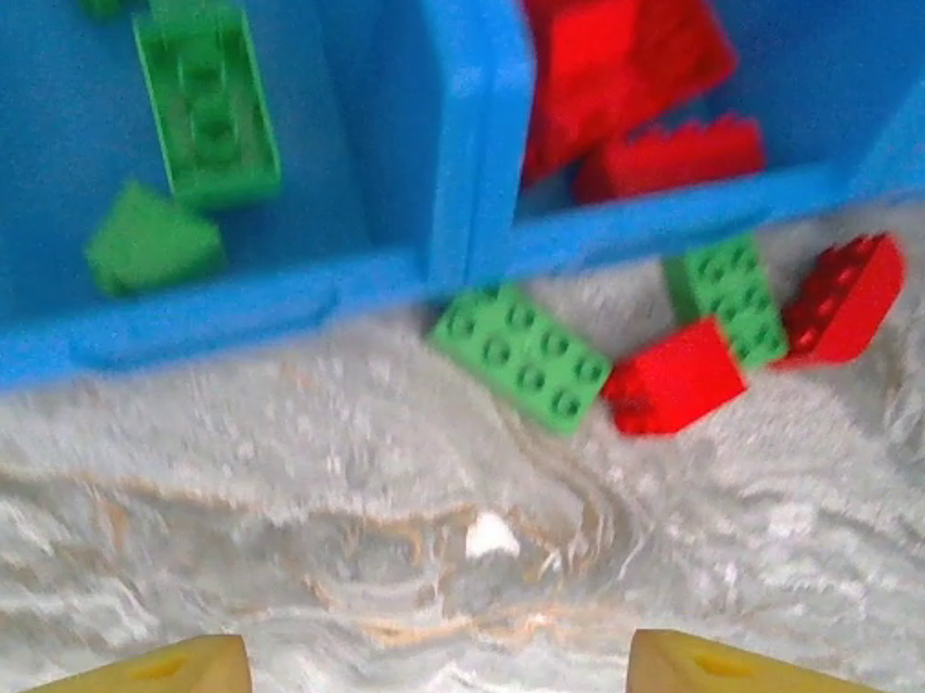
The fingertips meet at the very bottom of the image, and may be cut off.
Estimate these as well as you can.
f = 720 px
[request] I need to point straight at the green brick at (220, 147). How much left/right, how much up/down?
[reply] 6 centimeters left / 5 centimeters up.
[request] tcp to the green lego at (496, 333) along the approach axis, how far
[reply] ~18 centimeters.
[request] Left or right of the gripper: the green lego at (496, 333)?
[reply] Right.
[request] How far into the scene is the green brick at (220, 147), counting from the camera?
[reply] ~20 centimeters.
